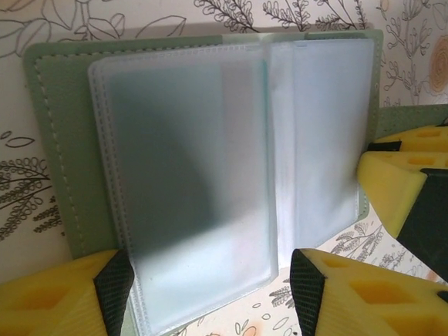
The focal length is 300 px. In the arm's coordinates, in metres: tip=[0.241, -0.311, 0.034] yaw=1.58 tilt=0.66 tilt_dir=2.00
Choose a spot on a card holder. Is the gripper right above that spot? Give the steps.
Card holder: at (227, 140)
Spot straight below the gripper: (186, 245)
Gap right in the image ≈ 0.016 m
Gap up in the image ≈ 0.035 m
Image right, in the arm's axes = (cos(yaw), sin(yaw)) = (cos(1.58), sin(1.58)) = (-0.009, 1.000)
Image up, in the arm's axes = (-sin(yaw), cos(yaw)) = (-1.000, -0.009)
Move = gap right × image right + gap up × image up = 0.016 × (-0.009, 1.000) + 0.035 × (-1.000, -0.009) = (-0.035, 0.016) m
New position = tip + move = (0.241, -0.311) + (-0.035, 0.016) = (0.206, -0.295) m
Length of the move = √((-0.035)² + 0.016²) = 0.038 m
Lined up (within 0.02 m)? 0.038 ≥ 0.02, so no
